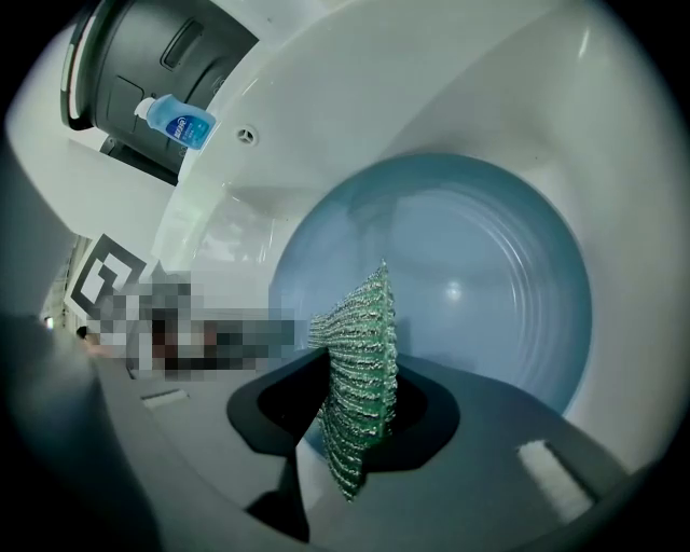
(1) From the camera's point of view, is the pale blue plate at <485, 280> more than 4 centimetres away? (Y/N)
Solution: Y.
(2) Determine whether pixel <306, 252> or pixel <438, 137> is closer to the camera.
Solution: pixel <438, 137>
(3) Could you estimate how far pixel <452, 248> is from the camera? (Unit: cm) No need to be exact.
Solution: 11
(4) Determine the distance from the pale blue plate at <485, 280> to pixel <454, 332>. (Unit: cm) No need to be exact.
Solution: 4
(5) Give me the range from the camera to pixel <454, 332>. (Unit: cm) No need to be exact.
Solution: 10
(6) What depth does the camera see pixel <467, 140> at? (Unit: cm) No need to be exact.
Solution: 9
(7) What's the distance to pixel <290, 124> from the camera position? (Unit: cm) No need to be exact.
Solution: 11
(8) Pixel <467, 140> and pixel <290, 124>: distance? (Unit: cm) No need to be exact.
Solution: 15
